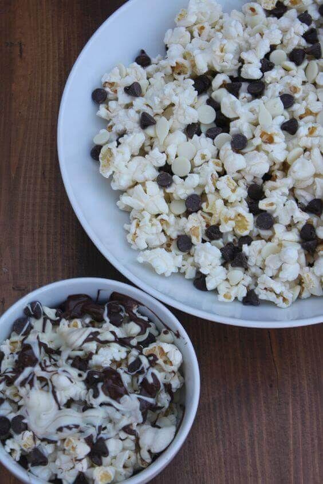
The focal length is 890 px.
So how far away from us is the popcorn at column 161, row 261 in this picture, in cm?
Seen from the camera, the popcorn at column 161, row 261 lies at a depth of 59.8 cm.
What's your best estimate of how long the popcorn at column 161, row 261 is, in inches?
The estimated length of the popcorn at column 161, row 261 is 1.1 in.
